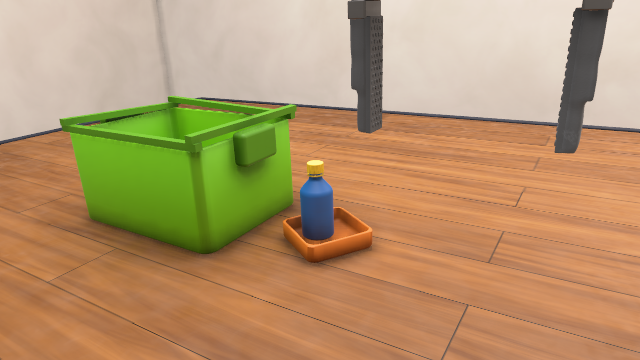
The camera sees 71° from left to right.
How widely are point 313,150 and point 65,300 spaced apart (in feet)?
2.611

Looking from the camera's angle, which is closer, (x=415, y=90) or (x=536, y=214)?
(x=536, y=214)

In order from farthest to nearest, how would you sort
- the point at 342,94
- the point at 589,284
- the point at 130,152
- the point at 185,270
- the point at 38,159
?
the point at 342,94, the point at 38,159, the point at 130,152, the point at 185,270, the point at 589,284

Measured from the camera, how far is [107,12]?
2.520m

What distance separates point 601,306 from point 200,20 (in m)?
2.575

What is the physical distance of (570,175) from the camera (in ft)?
3.362

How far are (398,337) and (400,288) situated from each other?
0.339ft

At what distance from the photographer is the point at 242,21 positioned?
8.149ft

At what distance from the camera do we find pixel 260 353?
1.689 feet

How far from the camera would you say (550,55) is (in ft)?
5.780

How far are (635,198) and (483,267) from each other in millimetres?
450

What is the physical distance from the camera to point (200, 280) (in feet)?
2.186

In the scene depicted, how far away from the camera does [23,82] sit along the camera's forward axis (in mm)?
2204

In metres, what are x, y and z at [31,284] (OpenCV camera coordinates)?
(-0.435, 0.158, 0.674)

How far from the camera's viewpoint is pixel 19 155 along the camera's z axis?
137.9 cm

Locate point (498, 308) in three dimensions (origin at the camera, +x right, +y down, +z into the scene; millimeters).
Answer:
(230, 166, 576)

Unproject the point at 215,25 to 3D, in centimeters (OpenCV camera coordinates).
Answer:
(-60.6, -89.6, 259.2)

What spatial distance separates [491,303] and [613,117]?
59.08 inches

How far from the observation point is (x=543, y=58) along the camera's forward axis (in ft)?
5.831

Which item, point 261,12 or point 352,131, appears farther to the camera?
point 261,12

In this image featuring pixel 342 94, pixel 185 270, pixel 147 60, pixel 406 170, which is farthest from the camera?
pixel 147 60

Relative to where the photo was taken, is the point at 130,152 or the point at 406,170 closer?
the point at 130,152
